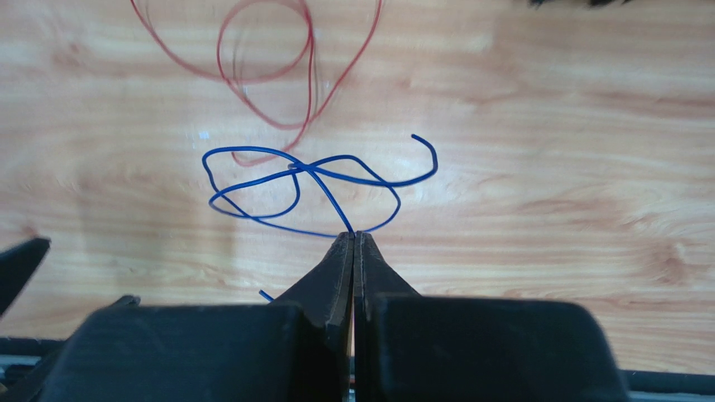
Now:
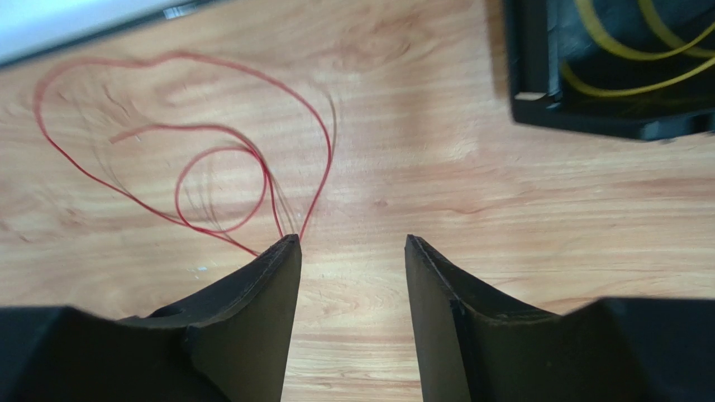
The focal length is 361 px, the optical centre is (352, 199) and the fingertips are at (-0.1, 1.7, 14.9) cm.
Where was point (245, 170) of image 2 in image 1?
[290, 29]
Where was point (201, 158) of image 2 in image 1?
[247, 7]
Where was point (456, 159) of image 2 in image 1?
[475, 50]
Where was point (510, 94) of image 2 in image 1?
out of view
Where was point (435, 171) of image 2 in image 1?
[457, 58]
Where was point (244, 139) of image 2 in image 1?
out of view
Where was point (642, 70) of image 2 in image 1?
out of view
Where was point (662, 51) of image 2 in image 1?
out of view
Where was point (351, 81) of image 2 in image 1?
out of view
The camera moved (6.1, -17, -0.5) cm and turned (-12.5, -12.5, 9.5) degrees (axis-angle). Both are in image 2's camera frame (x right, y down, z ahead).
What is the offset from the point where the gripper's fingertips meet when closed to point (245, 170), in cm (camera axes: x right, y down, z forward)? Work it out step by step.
Same point in image 1: (290, 29)
Lens distortion: small
Without the rotation = (290, 29) rotated by (12.5, 12.5, -9.5) degrees = (329, -66)
Parallax in y = -66 − 170 = -236 px
Pixels from centre = -66 − 199 = -265 px
Depth = (focal length × move down − pixels from centre × move ahead) ÷ parallax = (361 × (-17) − (-265) × (-0.5)) ÷ (-236) = (-6137 − 132.5) ÷ (-236) = -6269.5 ÷ (-236) = 26.6 cm
Right of the camera = (x − centre x) × depth ÷ focal length = (245 − 352) × 26.6 ÷ 361 = -7.9 cm
Down from the camera = (y − centre y) × depth ÷ focal length = (170 − 199) × 26.6 ÷ 361 = -2.1 cm
From the fingertips = (right, down, depth) − fingertips = (-7.9, -2.1, 26.6) − (-0.1, 1.7, 14.9) = (-7.8, -3.8, 11.7) cm
Would the fingertips close on that exact spot? no
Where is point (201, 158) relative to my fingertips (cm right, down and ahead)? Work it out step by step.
Same point in image 1: (247, 7)
Lens distortion: small
Without the rotation = (247, 7) rotated by (12.5, 12.5, -9.5) degrees = (280, -78)
Parallax in y = -78 − 158 = -236 px
Pixels from centre = -78 − 199 = -277 px
Depth = (focal length × move down − pixels from centre × move ahead) ÷ parallax = (361 × (-17) − (-277) × (-0.5)) ÷ (-236) = (-6137 − 138.5) ÷ (-236) = -6275.5 ÷ (-236) = 26.6 cm
Right of the camera = (x − centre x) × depth ÷ focal length = (201 − 352) × 26.6 ÷ 361 = -11.1 cm
Down from the camera = (y − centre y) × depth ÷ focal length = (158 − 199) × 26.6 ÷ 361 = -3.0 cm
From the fingertips = (right, down, depth) − fingertips = (-11.1, -3.0, 26.6) − (-0.1, 1.7, 14.9) = (-11.0, -4.7, 11.7) cm
Would the fingertips close on that exact spot? no
